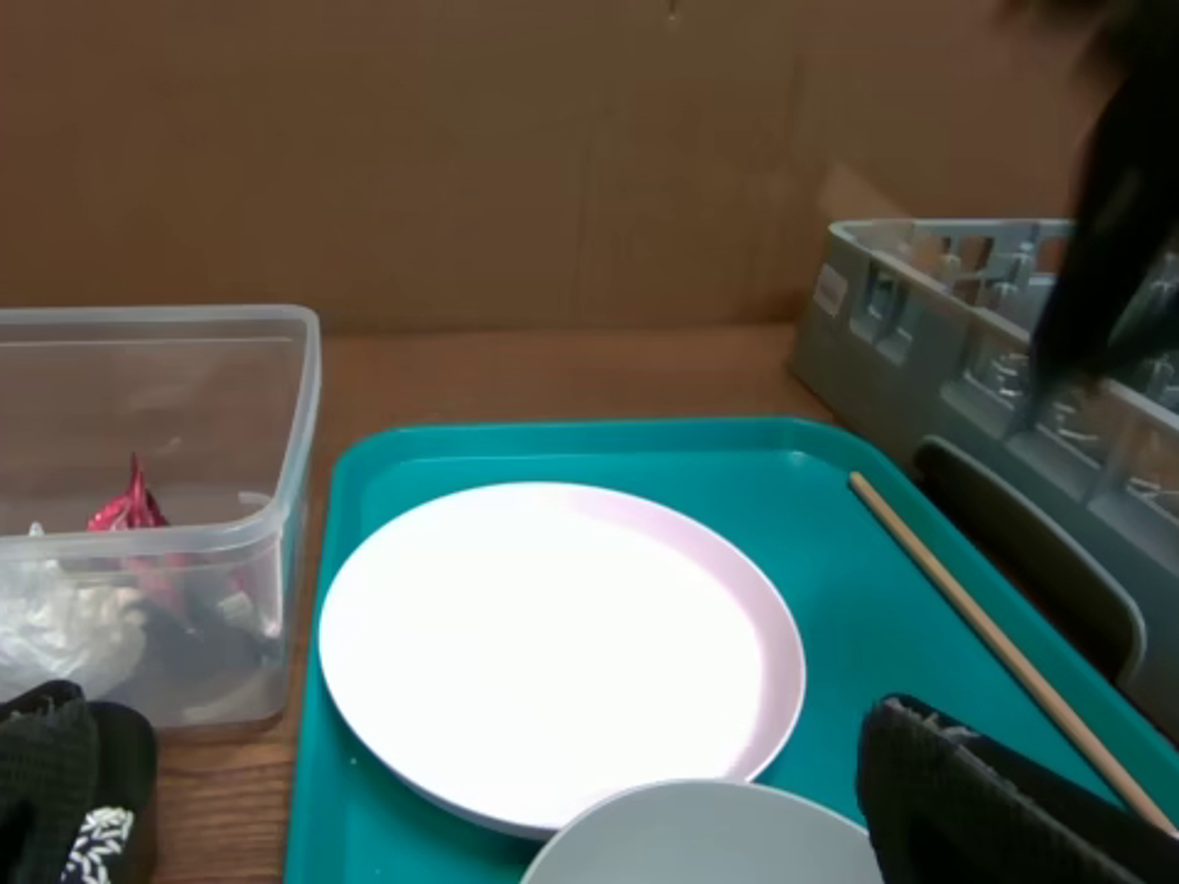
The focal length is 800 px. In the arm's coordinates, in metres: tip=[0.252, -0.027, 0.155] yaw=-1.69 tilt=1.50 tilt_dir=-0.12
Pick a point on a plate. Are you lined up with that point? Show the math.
Plate: pixel (563, 661)
Where the gripper would land if it went straight down: below the image
Error right in the image ≈ 0.040 m
Error up in the image ≈ 0.166 m
Image right, in the arm's axes = (cos(yaw), sin(yaw)) = (cos(-1.69), sin(-1.69)) = (-0.119, -0.993)
Image up, in the arm's axes = (-sin(yaw), cos(yaw)) = (0.993, -0.119)
Move = error right × image right + error up × image up = 0.040 × (-0.119, -0.993) + 0.166 × (0.993, -0.119) = (0.160, -0.059) m
New position = tip + move = (0.252, -0.027) + (0.160, -0.059) = (0.412, -0.086) m
Length of the move = √(0.160² + (-0.059)²) = 0.171 m
Lined up (within 0.02 m)? 0.171 ≥ 0.02, so no
